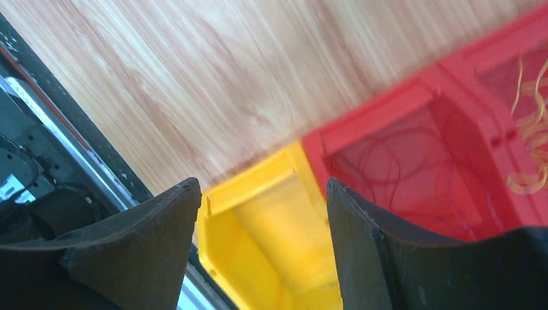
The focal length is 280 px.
**Question:** Can you tell how far the surface at (26, 165) is from the camera (m)?
**Answer:** 0.316 metres.

**Question:** depth check: the yellow bin located at (271, 226) vs the red bin located at (381, 123), which is farther
**Answer:** The yellow bin.

**Question:** the surface at (83, 241) vs the surface at (81, 97), which is further away
**Answer:** The surface at (81, 97).

**Question:** closer one? the surface at (223, 212) / the surface at (442, 17)
**Answer:** The surface at (442, 17).

**Question:** Estimate the camera's range to the surface at (424, 191). Measure in m.
**Answer:** 0.273 metres.

**Question:** The yellow bin located at (271, 226) and the red bin located at (381, 123): distance (m)?
**Answer:** 0.162 metres.

**Question:** Give me the range from the camera to the surface at (495, 138). Measure in m.
**Answer:** 0.178 metres.

**Question:** How far does the surface at (26, 165) sit from the surface at (223, 212) (m)?
**Answer:** 0.239 metres.

